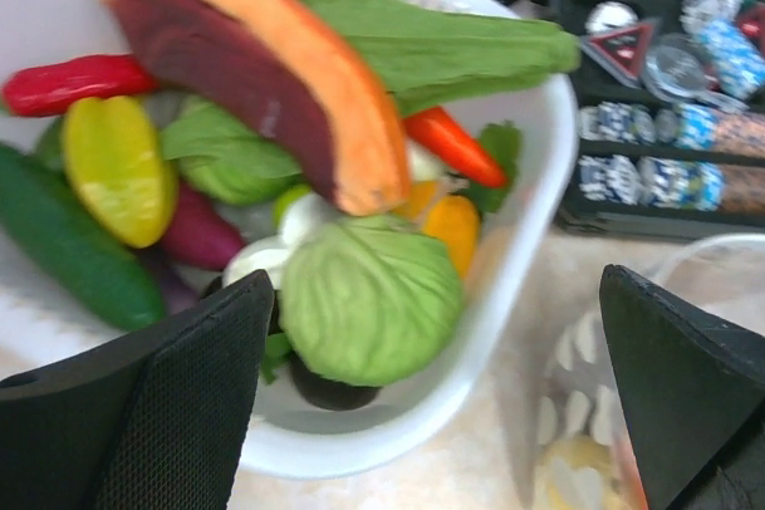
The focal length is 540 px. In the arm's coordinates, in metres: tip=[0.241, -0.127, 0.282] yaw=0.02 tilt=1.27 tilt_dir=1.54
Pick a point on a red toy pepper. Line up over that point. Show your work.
Red toy pepper: pixel (40, 89)
Where the gripper would land: (396, 348)
Gap right in the picture ≈ -0.218 m
Gap up in the picture ≈ 0.150 m
Picture right, in the arm's axes = (cos(yaw), sin(yaw)) = (cos(0.02), sin(0.02)) = (1.000, 0.020)
Picture up, in the arm's axes = (-sin(yaw), cos(yaw)) = (-0.020, 1.000)
Move = gap right * picture right + gap up * picture up = -0.218 * (1.000, 0.020) + 0.150 * (-0.020, 1.000) = (-0.221, 0.146) m
Goal = tip + move = (0.241, -0.127) + (-0.221, 0.146) = (0.020, 0.019) m
Length of the move = sqrt((-0.221)^2 + 0.146^2) = 0.265 m
Already lined up (within 0.02 m)? 0.265 >= 0.02, so no
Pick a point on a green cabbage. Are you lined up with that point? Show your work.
Green cabbage: pixel (373, 289)
Where the gripper would land: (396, 348)
Gap right in the picture ≈ -0.012 m
Gap up in the picture ≈ 0.026 m
Picture right, in the arm's axes = (cos(yaw), sin(yaw)) = (cos(0.02), sin(0.02)) = (1.000, 0.020)
Picture up, in the arm's axes = (-sin(yaw), cos(yaw)) = (-0.020, 1.000)
Move = gap right * picture right + gap up * picture up = -0.012 * (1.000, 0.020) + 0.026 * (-0.020, 1.000) = (-0.013, 0.026) m
Goal = tip + move = (0.241, -0.127) + (-0.013, 0.026) = (0.228, -0.101) m
Length of the move = sqrt((-0.013)^2 + 0.026^2) = 0.029 m
Lined up (within 0.02 m)? 0.029 >= 0.02, so no
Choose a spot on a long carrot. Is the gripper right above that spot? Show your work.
Long carrot: pixel (432, 130)
Where the gripper would land: (396, 348)
Gap right in the picture ≈ 0.024 m
Gap up in the picture ≈ 0.155 m
Picture right, in the arm's axes = (cos(yaw), sin(yaw)) = (cos(0.02), sin(0.02)) = (1.000, 0.020)
Picture up, in the arm's axes = (-sin(yaw), cos(yaw)) = (-0.020, 1.000)
Move = gap right * picture right + gap up * picture up = 0.024 * (1.000, 0.020) + 0.155 * (-0.020, 1.000) = (0.021, 0.155) m
Goal = tip + move = (0.241, -0.127) + (0.021, 0.155) = (0.262, 0.028) m
Length of the move = sqrt(0.021^2 + 0.155^2) = 0.156 m
Lined up (within 0.02 m)? 0.156 >= 0.02, so no
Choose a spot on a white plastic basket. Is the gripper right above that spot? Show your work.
White plastic basket: pixel (18, 19)
Where the gripper would land: (396, 348)
Gap right in the picture ≈ -0.230 m
Gap up in the picture ≈ 0.185 m
Picture right, in the arm's axes = (cos(yaw), sin(yaw)) = (cos(0.02), sin(0.02)) = (1.000, 0.020)
Picture up, in the arm's axes = (-sin(yaw), cos(yaw)) = (-0.020, 1.000)
Move = gap right * picture right + gap up * picture up = -0.230 * (1.000, 0.020) + 0.185 * (-0.020, 1.000) = (-0.234, 0.180) m
Goal = tip + move = (0.241, -0.127) + (-0.234, 0.180) = (0.007, 0.053) m
Length of the move = sqrt((-0.234)^2 + 0.180^2) = 0.295 m
Lined up (within 0.02 m)? 0.295 >= 0.02, so no
